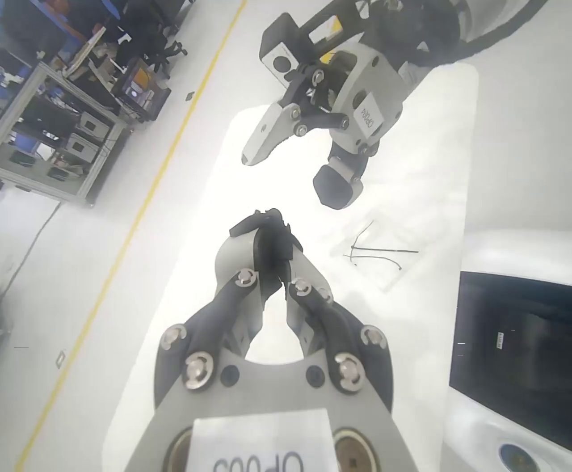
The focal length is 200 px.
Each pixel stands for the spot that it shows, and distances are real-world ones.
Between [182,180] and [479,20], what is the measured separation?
2.020 meters

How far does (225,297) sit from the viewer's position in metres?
0.086

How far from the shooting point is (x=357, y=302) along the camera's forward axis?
1.062 feet

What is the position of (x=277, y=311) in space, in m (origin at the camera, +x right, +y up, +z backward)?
(0.004, -0.147, -0.380)

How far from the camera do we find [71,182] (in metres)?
2.383

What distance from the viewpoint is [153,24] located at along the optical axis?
2.679 meters

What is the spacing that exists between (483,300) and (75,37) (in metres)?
3.882

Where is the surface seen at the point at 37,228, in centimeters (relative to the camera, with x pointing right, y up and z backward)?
(-349.2, 8.3, -293.2)

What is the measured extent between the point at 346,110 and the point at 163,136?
267.2cm

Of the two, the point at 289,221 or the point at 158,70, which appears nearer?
the point at 289,221

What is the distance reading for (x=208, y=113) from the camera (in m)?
1.993

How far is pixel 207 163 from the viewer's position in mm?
1767

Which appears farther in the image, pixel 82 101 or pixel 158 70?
pixel 158 70

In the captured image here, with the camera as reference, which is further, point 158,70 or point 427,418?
point 158,70

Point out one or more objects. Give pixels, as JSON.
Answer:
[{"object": "clear plastic sheet", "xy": [393, 273]}]

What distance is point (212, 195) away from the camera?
57.2 cm

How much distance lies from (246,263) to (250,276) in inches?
0.56

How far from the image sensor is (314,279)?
0.325ft
